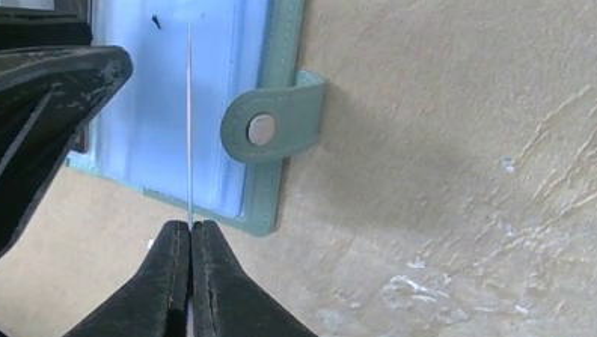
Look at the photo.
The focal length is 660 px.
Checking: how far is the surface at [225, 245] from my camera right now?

126 mm

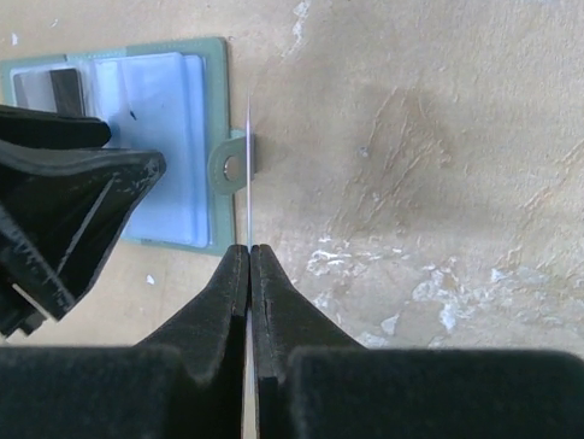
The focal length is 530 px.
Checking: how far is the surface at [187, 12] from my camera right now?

240 mm

